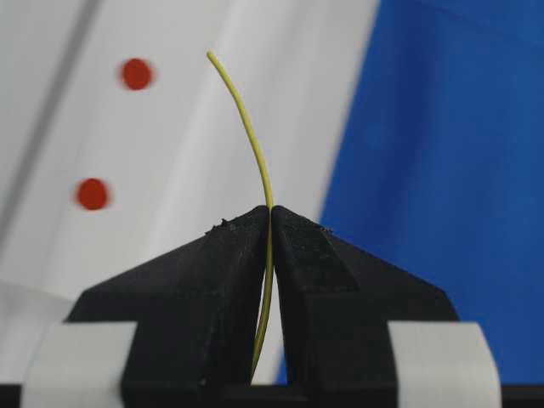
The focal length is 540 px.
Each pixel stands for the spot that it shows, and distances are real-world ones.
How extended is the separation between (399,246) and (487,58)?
0.422 feet

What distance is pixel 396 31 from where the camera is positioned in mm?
319

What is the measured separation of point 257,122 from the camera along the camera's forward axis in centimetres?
29.1

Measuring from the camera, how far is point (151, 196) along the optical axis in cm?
25.7

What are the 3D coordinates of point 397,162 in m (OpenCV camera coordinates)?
(0.078, -0.022, 0.312)

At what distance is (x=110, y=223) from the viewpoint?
9.92 inches

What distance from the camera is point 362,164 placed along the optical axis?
30.8cm

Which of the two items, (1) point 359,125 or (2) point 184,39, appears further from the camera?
(1) point 359,125

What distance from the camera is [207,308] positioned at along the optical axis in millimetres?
73

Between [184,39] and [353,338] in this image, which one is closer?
[353,338]

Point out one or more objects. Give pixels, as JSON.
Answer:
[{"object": "solder", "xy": [246, 118]}]

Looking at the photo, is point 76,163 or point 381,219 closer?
point 76,163

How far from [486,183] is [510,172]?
0.056ft

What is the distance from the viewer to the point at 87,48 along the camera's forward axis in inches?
10.17

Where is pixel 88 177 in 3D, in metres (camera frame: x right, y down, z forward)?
(-0.081, -0.011, 0.252)

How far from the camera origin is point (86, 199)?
251 millimetres

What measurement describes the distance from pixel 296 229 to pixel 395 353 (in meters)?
0.061
